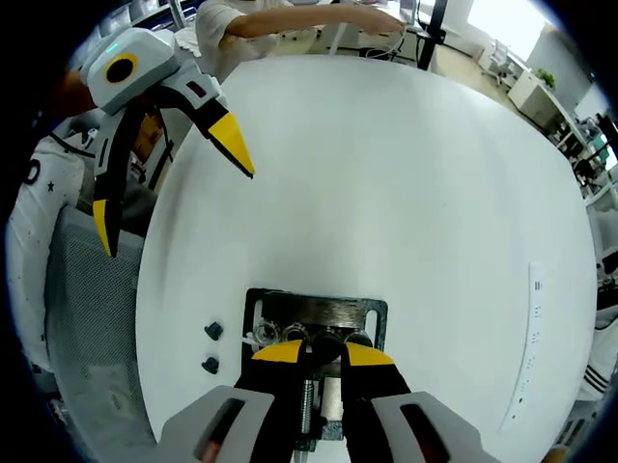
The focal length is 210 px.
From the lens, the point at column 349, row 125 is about 250 mm away.
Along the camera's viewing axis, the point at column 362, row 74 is 291 mm out.
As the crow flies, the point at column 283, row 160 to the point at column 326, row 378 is 241 mm.
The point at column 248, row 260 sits 206 mm from the camera.
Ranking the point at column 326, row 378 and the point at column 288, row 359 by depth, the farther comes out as the point at column 326, row 378.
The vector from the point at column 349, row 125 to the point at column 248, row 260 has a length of 221 mm.
